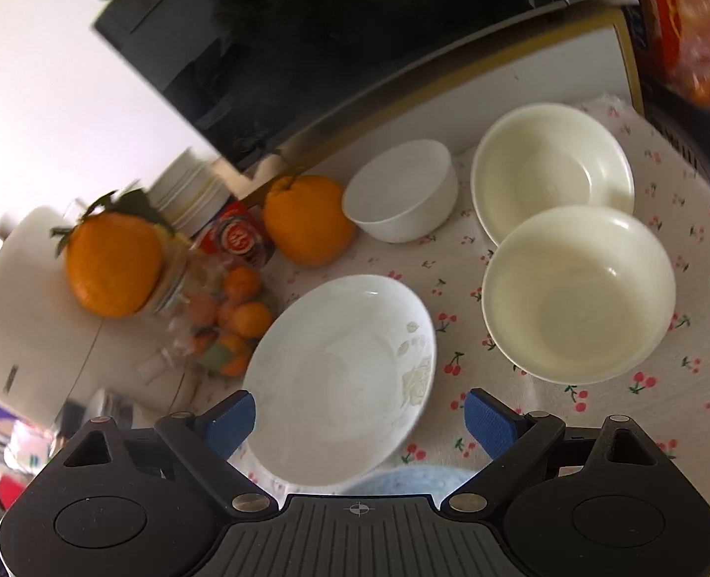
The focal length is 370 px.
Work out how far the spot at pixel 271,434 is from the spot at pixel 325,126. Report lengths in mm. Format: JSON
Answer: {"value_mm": 336}
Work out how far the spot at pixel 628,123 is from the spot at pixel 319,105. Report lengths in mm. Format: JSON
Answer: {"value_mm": 299}
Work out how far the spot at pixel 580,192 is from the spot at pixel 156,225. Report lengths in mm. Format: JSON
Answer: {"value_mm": 385}
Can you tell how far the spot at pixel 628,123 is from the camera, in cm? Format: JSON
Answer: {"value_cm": 25.4}
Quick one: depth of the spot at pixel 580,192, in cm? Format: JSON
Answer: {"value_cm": 23.6}
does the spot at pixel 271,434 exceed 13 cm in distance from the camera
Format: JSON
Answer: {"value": true}
